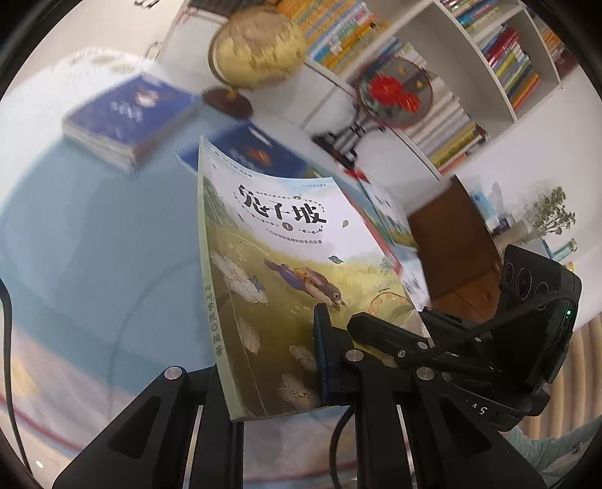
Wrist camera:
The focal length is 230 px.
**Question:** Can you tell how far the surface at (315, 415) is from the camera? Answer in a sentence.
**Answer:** The range from the camera to the surface at (315, 415) is 23.0 cm.

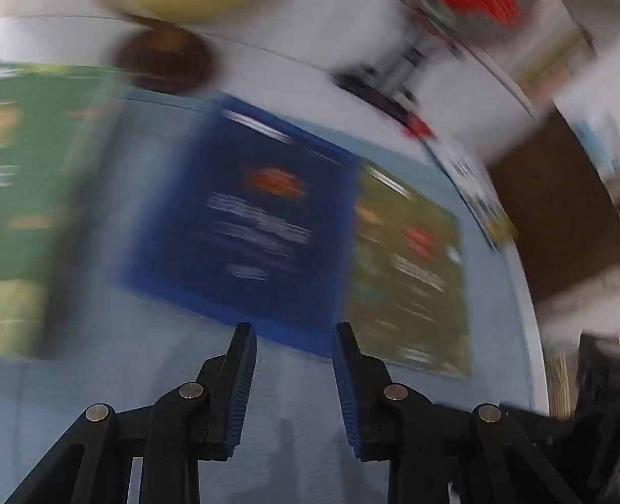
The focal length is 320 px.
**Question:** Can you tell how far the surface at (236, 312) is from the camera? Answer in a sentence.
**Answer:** The range from the camera to the surface at (236, 312) is 20.9 cm.

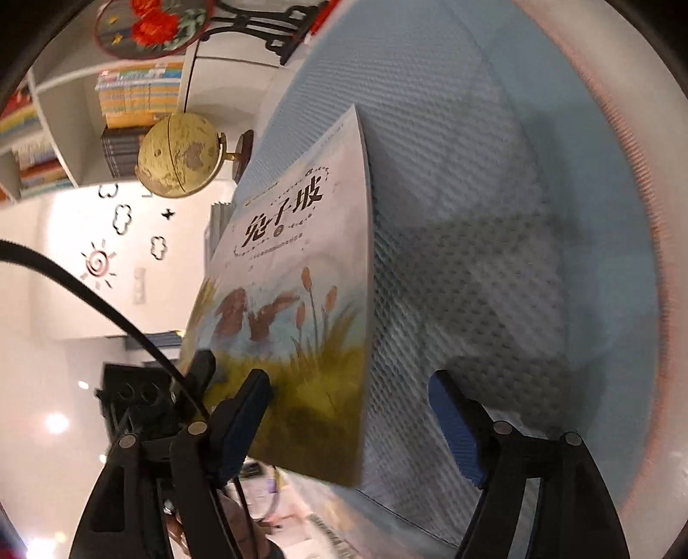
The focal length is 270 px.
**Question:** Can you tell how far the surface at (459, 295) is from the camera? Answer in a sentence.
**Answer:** The range from the camera to the surface at (459, 295) is 10.3 cm.

